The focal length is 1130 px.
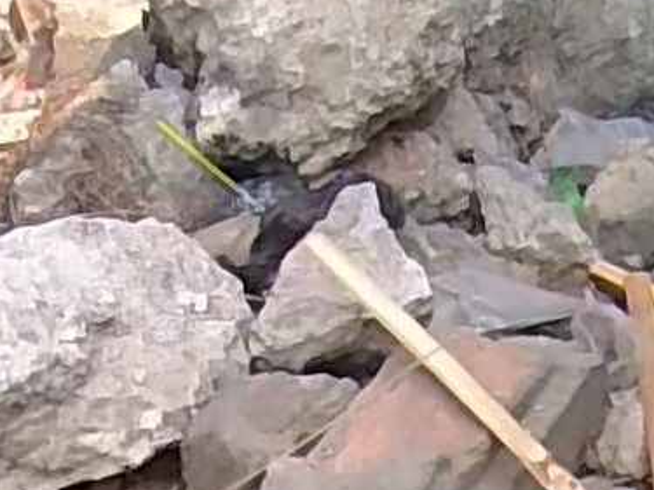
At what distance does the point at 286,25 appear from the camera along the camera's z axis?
1213 mm

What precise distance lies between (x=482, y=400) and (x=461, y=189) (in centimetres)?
42.2

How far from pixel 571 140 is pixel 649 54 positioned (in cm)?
17.0

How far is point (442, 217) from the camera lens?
127.9cm

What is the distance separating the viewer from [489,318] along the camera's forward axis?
109.3 centimetres

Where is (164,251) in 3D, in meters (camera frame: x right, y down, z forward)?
(-0.152, 0.007, 1.059)

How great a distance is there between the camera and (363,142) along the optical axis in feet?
3.980

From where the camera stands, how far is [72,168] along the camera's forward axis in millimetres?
1195

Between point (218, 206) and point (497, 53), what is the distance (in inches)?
18.42

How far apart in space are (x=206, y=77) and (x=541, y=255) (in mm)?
410

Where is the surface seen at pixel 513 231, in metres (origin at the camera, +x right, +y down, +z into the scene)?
(0.200, -0.015, 1.215)

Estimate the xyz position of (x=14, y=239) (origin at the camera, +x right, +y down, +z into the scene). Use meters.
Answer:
(-0.281, -0.005, 1.021)

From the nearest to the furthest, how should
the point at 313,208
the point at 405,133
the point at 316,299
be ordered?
the point at 316,299 → the point at 313,208 → the point at 405,133

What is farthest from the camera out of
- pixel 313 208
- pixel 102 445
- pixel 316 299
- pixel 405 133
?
pixel 405 133

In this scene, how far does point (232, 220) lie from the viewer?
3.898ft

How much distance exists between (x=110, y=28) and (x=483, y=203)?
1.805 feet

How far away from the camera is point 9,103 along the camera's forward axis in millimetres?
1433

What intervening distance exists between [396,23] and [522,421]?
0.482 metres

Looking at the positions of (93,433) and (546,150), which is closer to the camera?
(93,433)

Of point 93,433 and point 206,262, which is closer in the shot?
point 93,433

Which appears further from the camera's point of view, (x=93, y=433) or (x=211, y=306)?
(x=211, y=306)

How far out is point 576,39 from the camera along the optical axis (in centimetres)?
144.1

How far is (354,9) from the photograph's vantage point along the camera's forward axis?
119.4 centimetres
